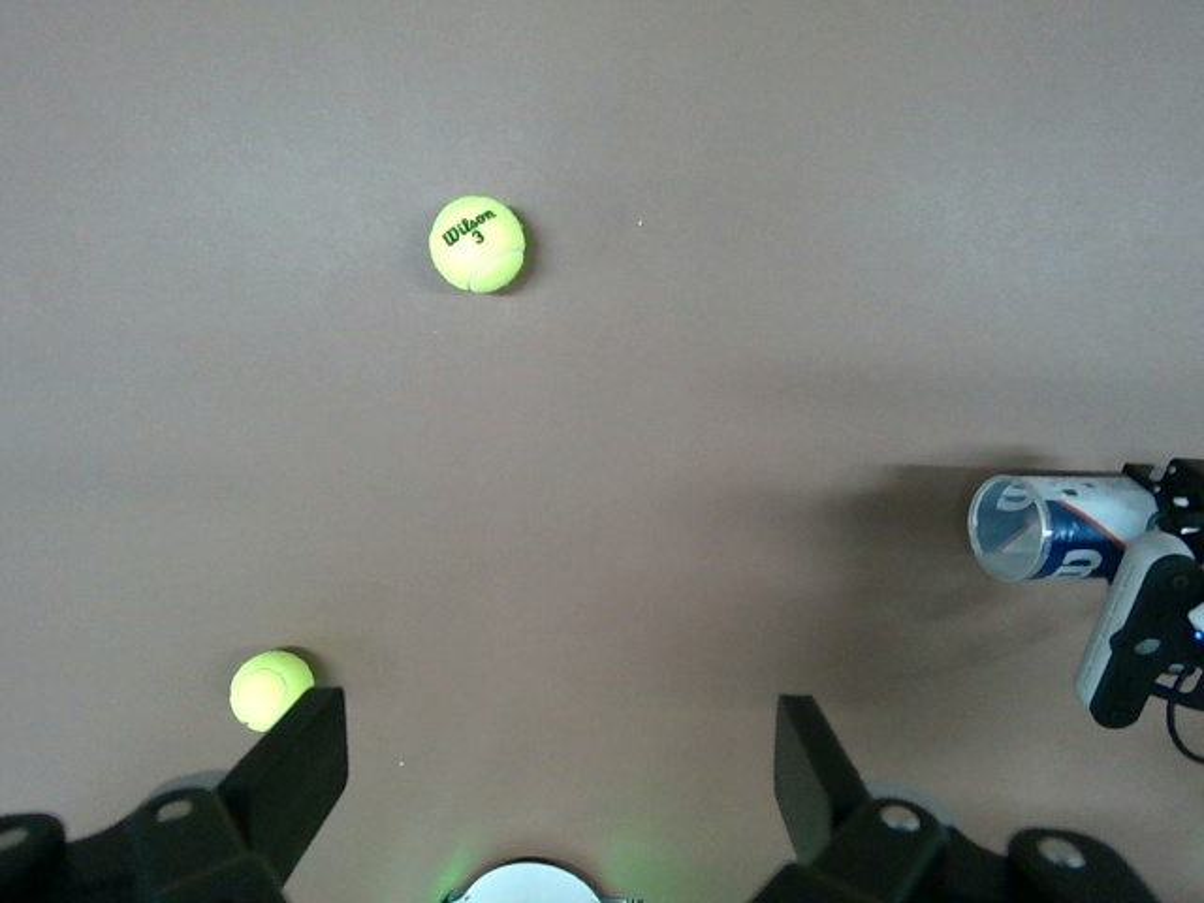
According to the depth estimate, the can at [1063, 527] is 0.461 m from the camera.
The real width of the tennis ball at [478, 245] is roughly 0.067 m.
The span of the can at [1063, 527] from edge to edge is 0.069 m.
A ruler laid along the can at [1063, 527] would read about 0.124 m.
